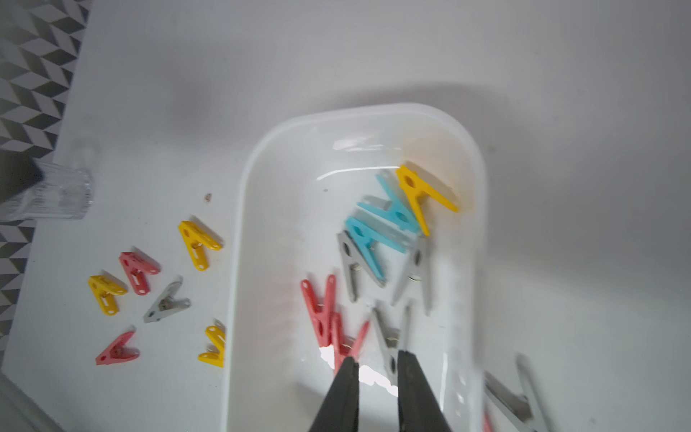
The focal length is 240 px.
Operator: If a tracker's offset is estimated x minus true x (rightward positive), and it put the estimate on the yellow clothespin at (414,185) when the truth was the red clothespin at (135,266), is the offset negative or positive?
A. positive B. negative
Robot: A
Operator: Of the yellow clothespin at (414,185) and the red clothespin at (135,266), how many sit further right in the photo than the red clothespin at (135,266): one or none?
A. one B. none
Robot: A
